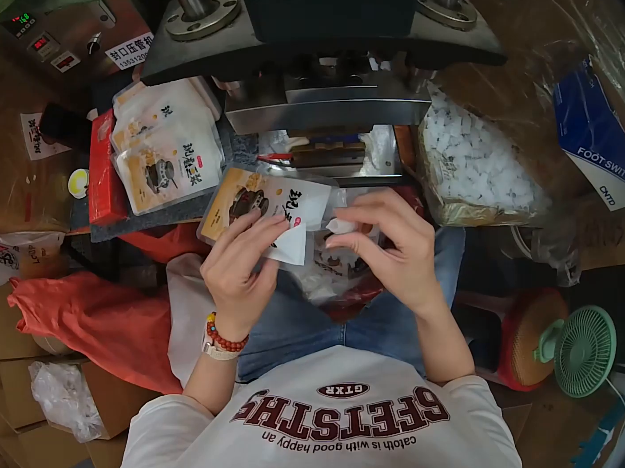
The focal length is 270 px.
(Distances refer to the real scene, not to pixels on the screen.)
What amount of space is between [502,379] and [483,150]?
2.290 ft

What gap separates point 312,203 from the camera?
27.0cm

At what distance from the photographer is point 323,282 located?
56.2 centimetres

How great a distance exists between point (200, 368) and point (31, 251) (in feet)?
1.534

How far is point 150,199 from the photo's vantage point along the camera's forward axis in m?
0.396

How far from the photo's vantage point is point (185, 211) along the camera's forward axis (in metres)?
0.401

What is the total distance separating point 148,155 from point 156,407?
39.9 centimetres

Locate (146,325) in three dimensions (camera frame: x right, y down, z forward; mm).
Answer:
(-486, 277, 671)

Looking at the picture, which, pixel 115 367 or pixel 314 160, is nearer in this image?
pixel 314 160

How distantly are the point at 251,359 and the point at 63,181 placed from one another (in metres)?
0.546

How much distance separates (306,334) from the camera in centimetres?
50.0

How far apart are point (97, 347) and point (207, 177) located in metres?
0.440

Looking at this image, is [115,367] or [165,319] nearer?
[115,367]

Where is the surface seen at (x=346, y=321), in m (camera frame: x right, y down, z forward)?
(0.071, 0.176, 0.531)

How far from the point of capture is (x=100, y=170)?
0.369 metres

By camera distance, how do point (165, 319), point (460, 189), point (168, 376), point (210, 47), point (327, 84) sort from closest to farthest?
1. point (210, 47)
2. point (327, 84)
3. point (460, 189)
4. point (168, 376)
5. point (165, 319)

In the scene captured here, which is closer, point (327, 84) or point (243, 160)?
point (327, 84)

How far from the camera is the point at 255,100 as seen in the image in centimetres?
23.7

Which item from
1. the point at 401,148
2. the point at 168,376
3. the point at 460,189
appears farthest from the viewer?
the point at 168,376

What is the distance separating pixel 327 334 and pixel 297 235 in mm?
315

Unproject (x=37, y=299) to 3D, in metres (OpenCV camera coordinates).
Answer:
(-0.510, 0.126, 0.304)

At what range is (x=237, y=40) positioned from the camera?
0.130 meters

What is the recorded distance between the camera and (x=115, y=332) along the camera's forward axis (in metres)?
0.496
